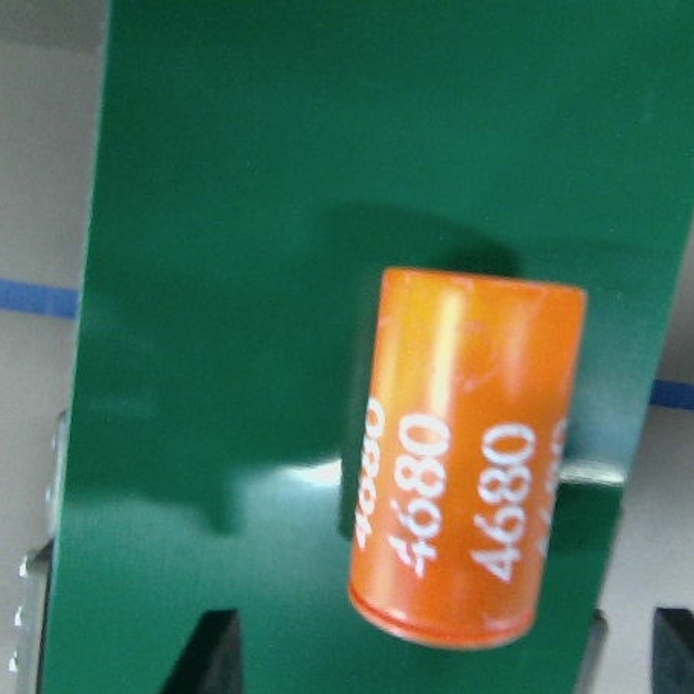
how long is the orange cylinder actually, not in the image 79 millimetres
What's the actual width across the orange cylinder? 44 millimetres
